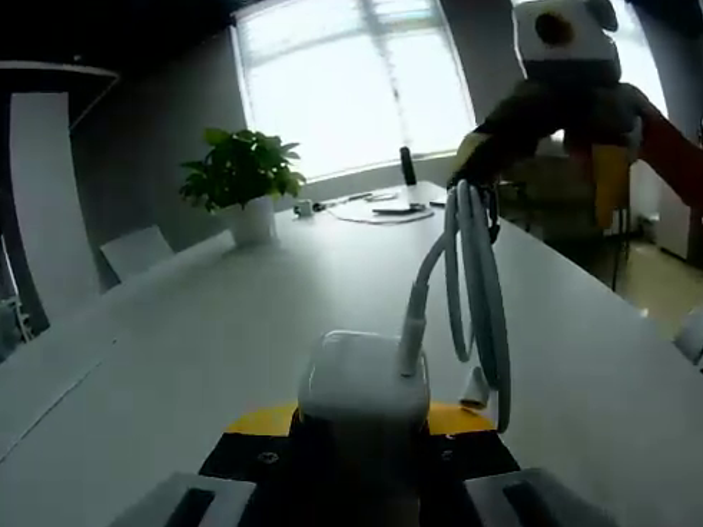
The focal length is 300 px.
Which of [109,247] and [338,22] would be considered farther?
[338,22]

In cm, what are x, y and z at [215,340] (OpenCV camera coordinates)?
(-14.6, 8.2, 29.6)

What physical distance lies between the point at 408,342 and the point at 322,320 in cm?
22.0

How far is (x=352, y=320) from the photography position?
10.91 inches

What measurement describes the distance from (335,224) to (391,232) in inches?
11.52

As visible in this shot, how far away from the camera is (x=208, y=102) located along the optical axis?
2096 millimetres

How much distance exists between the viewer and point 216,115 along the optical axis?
212.2cm

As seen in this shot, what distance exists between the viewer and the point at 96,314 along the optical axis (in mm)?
536

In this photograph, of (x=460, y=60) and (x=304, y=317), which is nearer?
(x=304, y=317)

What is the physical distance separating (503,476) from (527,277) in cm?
26.1

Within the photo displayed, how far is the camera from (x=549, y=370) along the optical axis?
147 millimetres

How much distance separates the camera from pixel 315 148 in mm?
2198

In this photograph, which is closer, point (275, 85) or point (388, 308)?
point (388, 308)

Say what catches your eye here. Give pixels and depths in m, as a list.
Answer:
- potted plant (239, 175): 0.743 m
- white charger (364, 381): 0.079 m
- pale chair (138, 252): 1.180 m

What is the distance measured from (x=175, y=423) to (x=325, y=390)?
17.3cm

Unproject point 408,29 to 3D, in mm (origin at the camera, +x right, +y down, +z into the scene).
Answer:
(444, -1830, 1817)

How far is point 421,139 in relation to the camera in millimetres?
2095

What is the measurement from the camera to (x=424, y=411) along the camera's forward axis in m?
0.075
